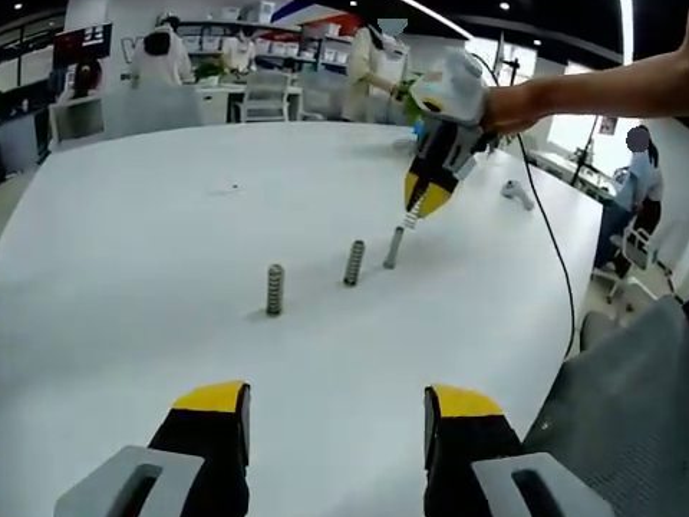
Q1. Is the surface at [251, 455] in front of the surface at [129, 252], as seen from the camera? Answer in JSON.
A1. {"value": true}

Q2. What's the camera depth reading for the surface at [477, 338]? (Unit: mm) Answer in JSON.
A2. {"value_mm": 320}

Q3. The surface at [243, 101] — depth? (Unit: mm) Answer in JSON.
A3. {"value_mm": 2636}

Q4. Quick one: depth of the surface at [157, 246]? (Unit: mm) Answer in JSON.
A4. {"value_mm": 355}

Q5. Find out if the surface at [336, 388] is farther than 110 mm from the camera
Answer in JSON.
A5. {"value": true}

